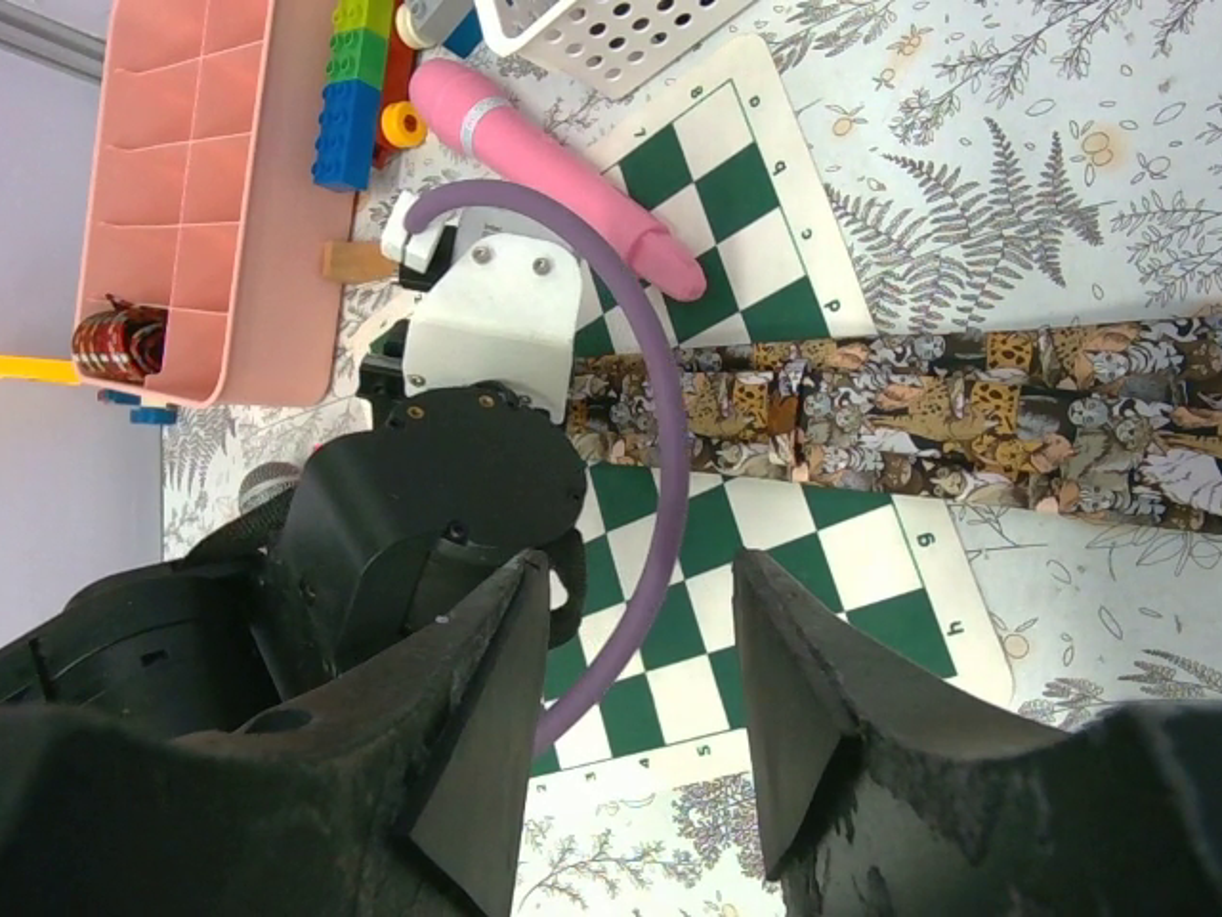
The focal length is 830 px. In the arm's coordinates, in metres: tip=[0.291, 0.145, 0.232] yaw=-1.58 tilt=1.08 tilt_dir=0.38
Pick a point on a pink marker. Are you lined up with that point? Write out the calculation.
Pink marker: at (476, 123)
Going straight down, the gripper lands at: (970, 546)
Offset right in the image ≈ -0.241 m
Offset up in the image ≈ 0.232 m
Image right, in the arm's axes = (cos(yaw), sin(yaw)) = (cos(-1.58), sin(-1.58)) = (-0.009, -1.000)
Image up, in the arm's axes = (-sin(yaw), cos(yaw)) = (1.000, -0.009)
Move = offset right * image right + offset up * image up = -0.241 * (-0.009, -1.000) + 0.232 * (1.000, -0.009) = (0.234, 0.239) m
Goal = tip + move = (0.291, 0.145) + (0.234, 0.239) = (0.525, 0.384) m
Length of the move = sqrt(0.234^2 + 0.239^2) = 0.334 m
Lined up (within 0.02 m)? 0.334 >= 0.02, so no
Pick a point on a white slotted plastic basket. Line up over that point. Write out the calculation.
White slotted plastic basket: at (598, 39)
Going straight down, the gripper lands at: (970, 546)
Offset right in the image ≈ -0.145 m
Offset up in the image ≈ 0.240 m
Image right, in the arm's axes = (cos(yaw), sin(yaw)) = (cos(-1.58), sin(-1.58)) = (-0.009, -1.000)
Image up, in the arm's axes = (-sin(yaw), cos(yaw)) = (1.000, -0.009)
Move = offset right * image right + offset up * image up = -0.145 * (-0.009, -1.000) + 0.240 * (1.000, -0.009) = (0.241, 0.143) m
Goal = tip + move = (0.291, 0.145) + (0.241, 0.143) = (0.532, 0.288) m
Length of the move = sqrt(0.241^2 + 0.143^2) = 0.280 m
Lined up to begin with (within 0.02 m)? 0.280 >= 0.02, so no
